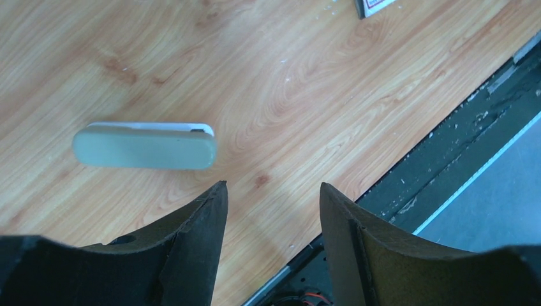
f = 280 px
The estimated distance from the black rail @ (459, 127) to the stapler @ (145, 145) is 39.3cm.
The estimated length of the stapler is 10.4cm.
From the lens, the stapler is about 20.5cm away.
